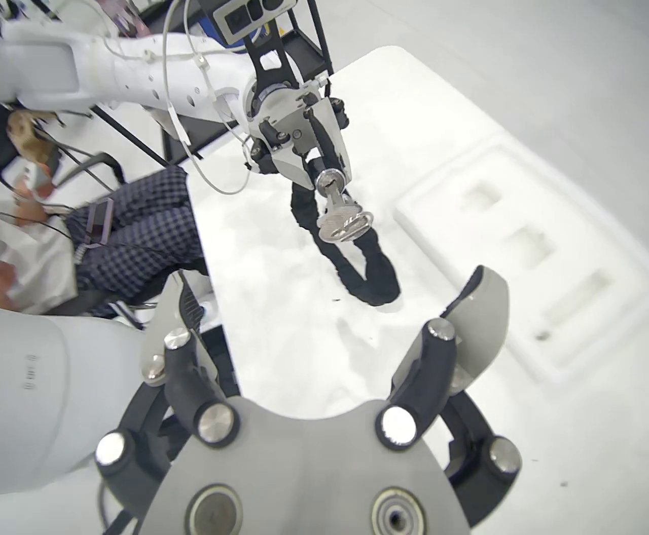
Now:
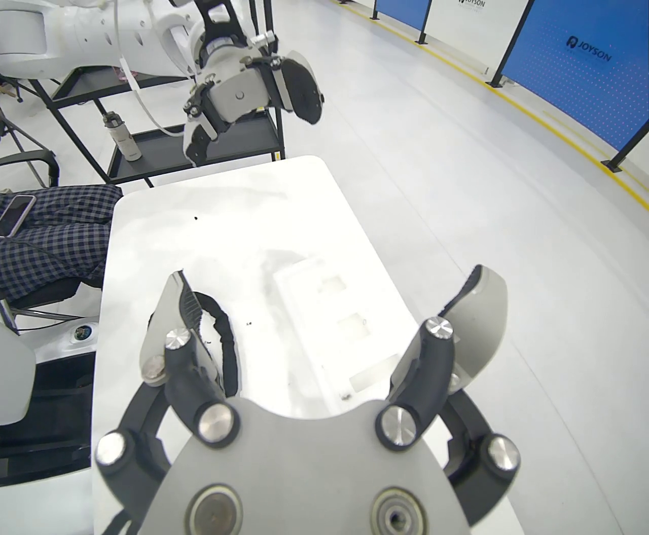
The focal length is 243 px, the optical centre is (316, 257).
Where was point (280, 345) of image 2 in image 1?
[426, 288]
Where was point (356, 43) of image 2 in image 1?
out of view
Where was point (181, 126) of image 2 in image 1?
hidden
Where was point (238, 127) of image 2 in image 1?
hidden
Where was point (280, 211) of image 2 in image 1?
[367, 128]
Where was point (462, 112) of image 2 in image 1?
out of view
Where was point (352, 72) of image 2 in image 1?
out of view
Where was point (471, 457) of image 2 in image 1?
on the gripper
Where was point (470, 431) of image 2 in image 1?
on the gripper
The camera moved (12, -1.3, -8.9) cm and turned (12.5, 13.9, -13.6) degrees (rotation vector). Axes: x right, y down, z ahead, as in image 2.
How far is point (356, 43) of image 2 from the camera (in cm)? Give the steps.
Same point in image 1: out of view, so can't triangulate
Depth by eye ~ 323.4 cm
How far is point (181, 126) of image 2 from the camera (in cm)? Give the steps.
Same point in image 1: hidden, so can't triangulate
Depth by eye ~ 126.7 cm
